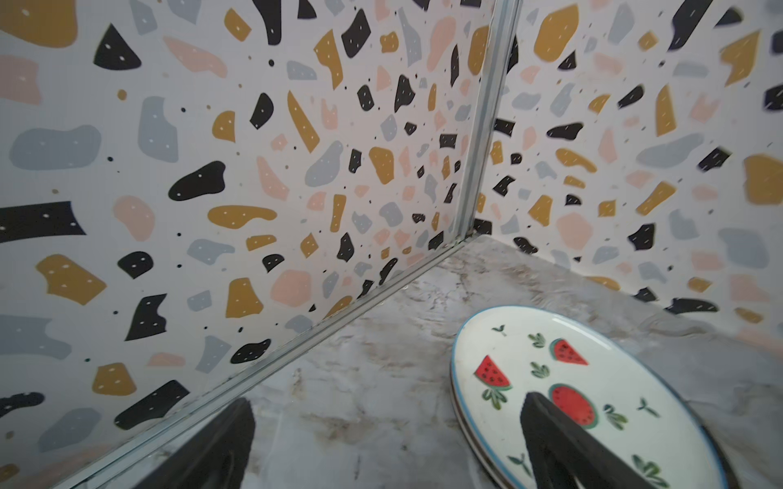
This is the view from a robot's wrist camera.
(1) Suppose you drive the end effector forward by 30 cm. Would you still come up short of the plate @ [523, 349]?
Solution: no
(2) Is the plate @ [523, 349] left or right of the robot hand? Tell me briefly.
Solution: Right, as far as I can tell.
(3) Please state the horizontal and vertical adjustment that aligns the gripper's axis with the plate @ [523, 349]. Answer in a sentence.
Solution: You'd move 14.4 cm right and 12.5 cm down.
